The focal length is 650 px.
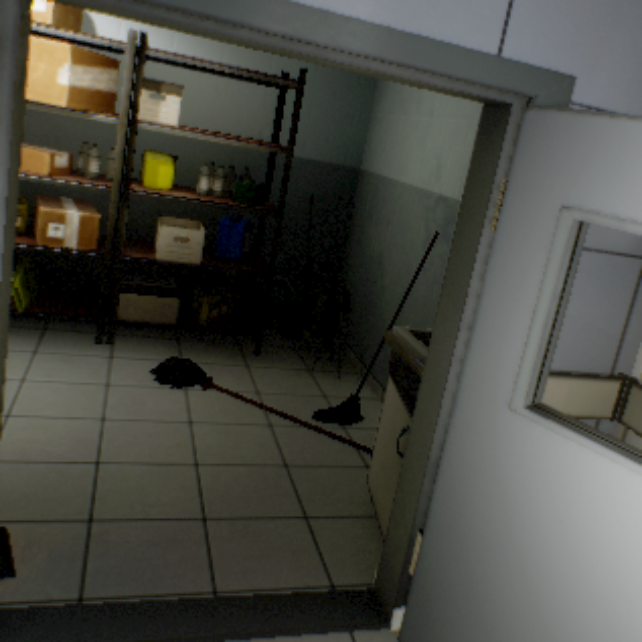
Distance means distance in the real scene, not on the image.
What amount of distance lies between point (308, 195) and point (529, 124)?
396cm

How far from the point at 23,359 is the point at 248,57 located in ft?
9.64

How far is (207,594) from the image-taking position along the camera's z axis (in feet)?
8.80

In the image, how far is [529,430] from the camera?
2.05 meters

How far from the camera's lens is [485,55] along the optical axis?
1984 mm

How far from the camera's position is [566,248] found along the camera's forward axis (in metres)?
1.91

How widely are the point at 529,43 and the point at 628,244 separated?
0.86 metres

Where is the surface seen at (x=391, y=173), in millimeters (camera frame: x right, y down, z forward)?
(586, -1199, 5139)

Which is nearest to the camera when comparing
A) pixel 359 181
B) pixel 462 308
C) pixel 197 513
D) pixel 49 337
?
pixel 462 308

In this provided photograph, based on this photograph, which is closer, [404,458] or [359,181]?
[404,458]

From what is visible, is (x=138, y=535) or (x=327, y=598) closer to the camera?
(x=327, y=598)

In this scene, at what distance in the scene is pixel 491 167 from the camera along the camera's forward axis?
2.18 m

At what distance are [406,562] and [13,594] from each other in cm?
147

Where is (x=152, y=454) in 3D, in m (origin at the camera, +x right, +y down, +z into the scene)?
(-0.90, 0.72, 3.64)

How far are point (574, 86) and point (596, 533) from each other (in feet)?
4.69

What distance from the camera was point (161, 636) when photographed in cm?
240

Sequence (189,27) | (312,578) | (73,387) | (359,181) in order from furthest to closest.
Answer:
(359,181), (73,387), (312,578), (189,27)

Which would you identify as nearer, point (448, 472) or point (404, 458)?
point (448, 472)

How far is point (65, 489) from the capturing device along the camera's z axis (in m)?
3.21

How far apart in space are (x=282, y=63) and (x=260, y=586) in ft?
13.8

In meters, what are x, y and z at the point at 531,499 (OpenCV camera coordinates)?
(0.68, 0.57, 2.06)

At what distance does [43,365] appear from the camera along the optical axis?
4.51 m

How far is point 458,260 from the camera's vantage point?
235 centimetres
